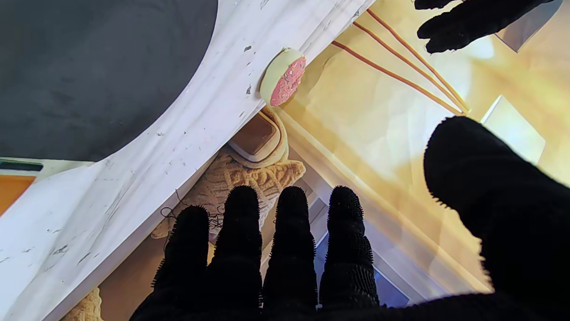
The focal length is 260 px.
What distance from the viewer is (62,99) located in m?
0.127

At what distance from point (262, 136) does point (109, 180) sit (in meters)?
0.356

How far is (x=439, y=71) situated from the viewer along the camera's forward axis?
658mm

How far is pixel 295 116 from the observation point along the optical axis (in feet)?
1.927

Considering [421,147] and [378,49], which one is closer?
[421,147]

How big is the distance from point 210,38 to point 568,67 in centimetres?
103.5

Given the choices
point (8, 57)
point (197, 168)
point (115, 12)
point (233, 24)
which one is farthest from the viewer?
point (197, 168)

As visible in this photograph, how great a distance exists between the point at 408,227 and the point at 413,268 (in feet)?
0.271

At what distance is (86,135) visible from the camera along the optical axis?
154mm

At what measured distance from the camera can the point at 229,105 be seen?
1.120 feet

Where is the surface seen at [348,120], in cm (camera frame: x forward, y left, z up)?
(59.5, -14.7, 9.2)

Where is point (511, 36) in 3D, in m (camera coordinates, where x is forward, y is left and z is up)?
(0.746, -0.663, 0.364)

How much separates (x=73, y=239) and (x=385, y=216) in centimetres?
51.9

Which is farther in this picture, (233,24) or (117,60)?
(233,24)

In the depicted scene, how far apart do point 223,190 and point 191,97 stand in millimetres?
307

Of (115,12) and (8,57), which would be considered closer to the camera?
(8,57)

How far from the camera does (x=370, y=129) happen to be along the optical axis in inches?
23.46

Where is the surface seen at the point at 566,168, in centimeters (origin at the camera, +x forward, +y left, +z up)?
(63.6, -71.0, -2.1)

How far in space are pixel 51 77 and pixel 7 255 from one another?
6.60 inches

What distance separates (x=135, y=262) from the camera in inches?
19.00

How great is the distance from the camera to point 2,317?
24.3cm

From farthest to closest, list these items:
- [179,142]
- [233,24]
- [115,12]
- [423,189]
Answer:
[423,189] > [179,142] > [233,24] > [115,12]

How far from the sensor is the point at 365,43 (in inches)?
25.96
